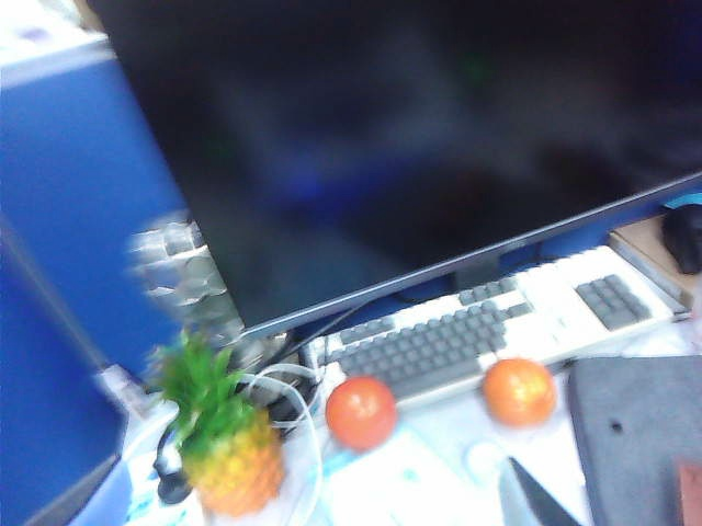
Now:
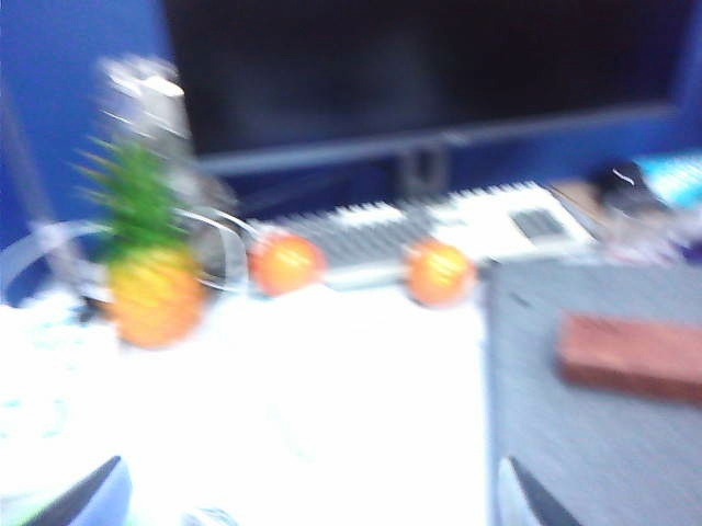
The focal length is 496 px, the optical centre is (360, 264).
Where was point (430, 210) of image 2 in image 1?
[491, 296]
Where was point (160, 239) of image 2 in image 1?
[230, 423]
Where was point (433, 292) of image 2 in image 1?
[515, 415]
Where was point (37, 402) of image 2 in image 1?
out of view
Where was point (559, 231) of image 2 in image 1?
[635, 307]
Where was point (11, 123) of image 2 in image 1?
[53, 293]
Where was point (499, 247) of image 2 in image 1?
[572, 339]
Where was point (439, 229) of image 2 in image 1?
[504, 322]
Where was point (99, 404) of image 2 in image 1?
out of view
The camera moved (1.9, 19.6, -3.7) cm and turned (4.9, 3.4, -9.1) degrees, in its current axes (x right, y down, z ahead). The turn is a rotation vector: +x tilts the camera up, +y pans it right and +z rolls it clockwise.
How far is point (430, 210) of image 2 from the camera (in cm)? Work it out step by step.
In image 1: (491, 296)
Lens distortion: small
Without the rotation = (491, 296) rotated by (-4.9, -3.4, 9.1) degrees = (451, 356)
Parallax in y = 356 - 210 = 146 px
Pixels from centre = 356 - 264 = 92 px
Depth = (focal length · move down - pixels from centre · move ahead) / parallax = (496 · 19.6 - 92 · (-3.7)) / 146 = (9721.6 - (-340.4)) / 146 = 10062 / 146 = 68.9 cm
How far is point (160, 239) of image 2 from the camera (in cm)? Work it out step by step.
In image 1: (230, 423)
Lens distortion: small
Without the rotation = (230, 423) rotated by (-4.9, -3.4, 9.1) degrees = (165, 448)
Parallax in y = 448 - 239 = 209 px
Pixels from centre = 448 - 264 = 184 px
Depth = (focal length · move down - pixels from centre · move ahead) / parallax = (496 · 19.6 - 184 · (-3.7)) / 209 = (9721.6 - (-680.8)) / 209 = 10402.4 / 209 = 49.8 cm
